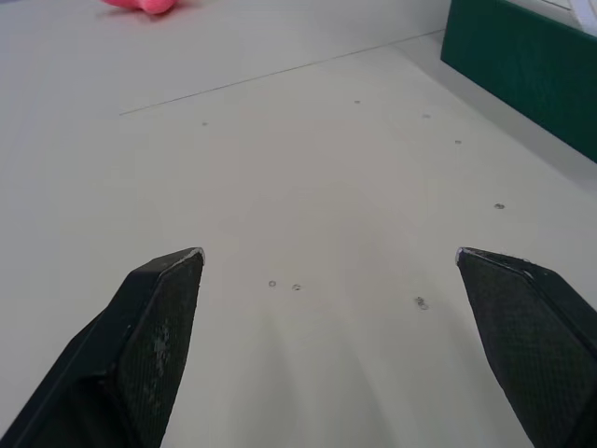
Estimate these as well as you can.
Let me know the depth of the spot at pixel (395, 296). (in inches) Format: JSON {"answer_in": 6.6}
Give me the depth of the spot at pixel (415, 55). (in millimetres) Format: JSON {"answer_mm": 330}
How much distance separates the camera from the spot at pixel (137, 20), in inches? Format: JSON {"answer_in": 17.7}
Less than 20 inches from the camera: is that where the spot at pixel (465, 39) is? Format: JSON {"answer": true}
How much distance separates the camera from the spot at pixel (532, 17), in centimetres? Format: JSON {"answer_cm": 22.4}
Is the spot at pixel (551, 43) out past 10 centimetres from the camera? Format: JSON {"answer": true}
